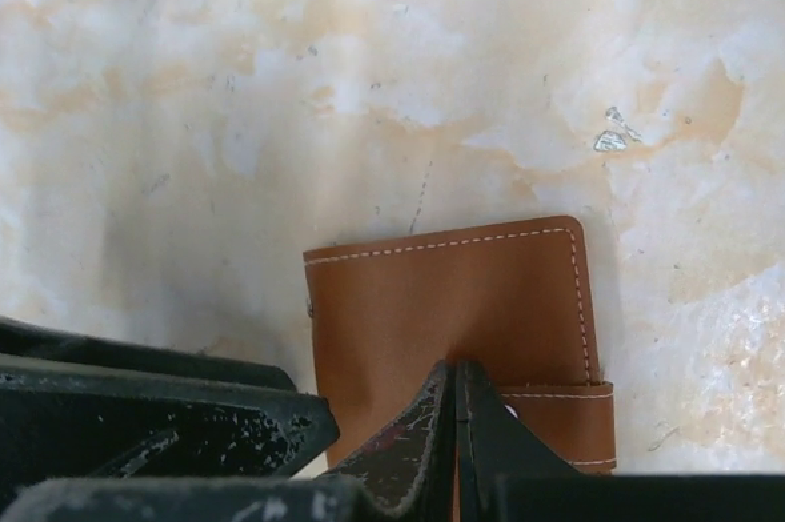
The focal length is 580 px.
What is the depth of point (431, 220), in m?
0.166
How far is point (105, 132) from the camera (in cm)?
18.5
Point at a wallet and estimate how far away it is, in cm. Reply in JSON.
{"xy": [465, 294], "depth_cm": 15.6}
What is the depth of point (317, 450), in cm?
13.9
